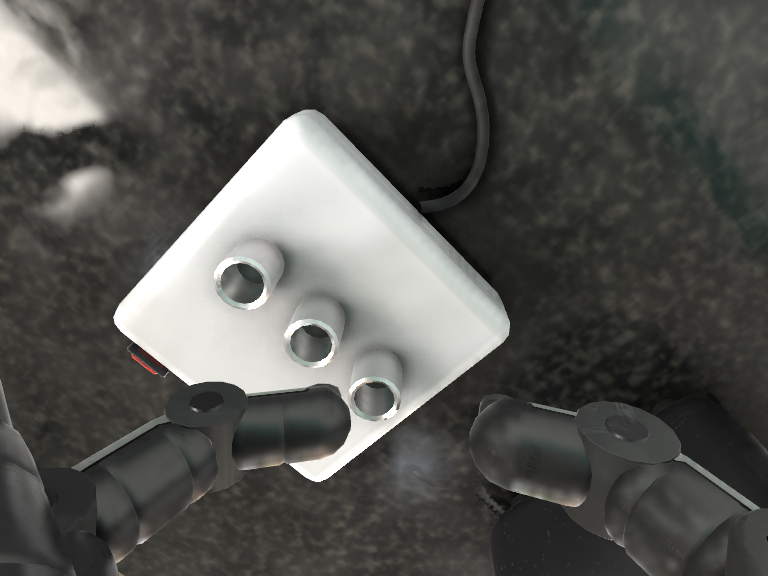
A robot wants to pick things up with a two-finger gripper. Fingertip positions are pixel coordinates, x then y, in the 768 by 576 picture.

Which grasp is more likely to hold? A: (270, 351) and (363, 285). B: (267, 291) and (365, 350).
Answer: A

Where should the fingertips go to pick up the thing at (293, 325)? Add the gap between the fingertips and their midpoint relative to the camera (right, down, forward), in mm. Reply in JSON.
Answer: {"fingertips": [[299, 377], [335, 263]], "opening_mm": 64, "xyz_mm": [-32, 17, 255]}

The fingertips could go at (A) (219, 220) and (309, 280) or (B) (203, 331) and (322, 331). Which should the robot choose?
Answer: A

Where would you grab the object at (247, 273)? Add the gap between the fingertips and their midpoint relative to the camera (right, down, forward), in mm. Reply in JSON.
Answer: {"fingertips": [[192, 265], [318, 266]], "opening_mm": 58, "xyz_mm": [-59, -10, 245]}

